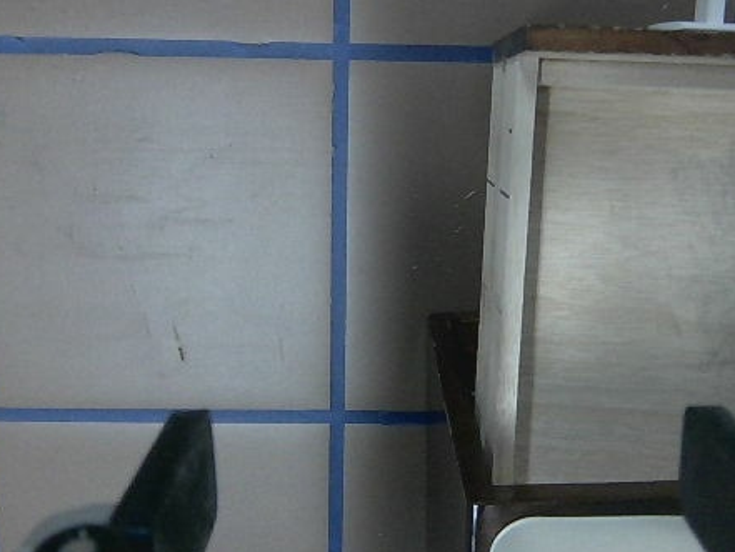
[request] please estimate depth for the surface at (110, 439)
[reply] Estimated at 0.530 m.
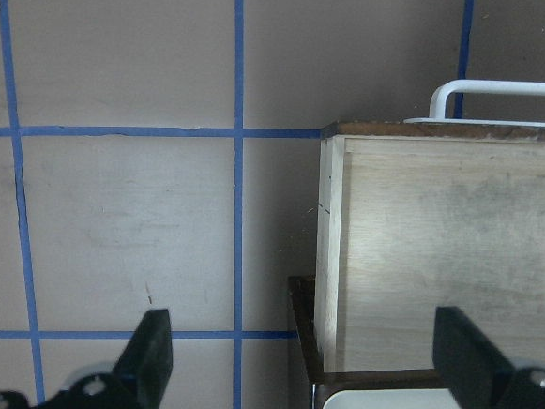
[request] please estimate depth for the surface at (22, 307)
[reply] Estimated at 0.504 m.
